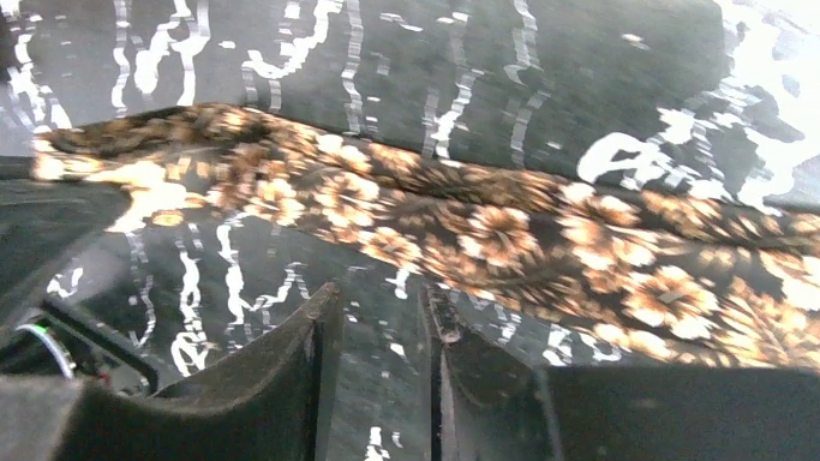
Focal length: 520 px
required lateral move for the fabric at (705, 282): right
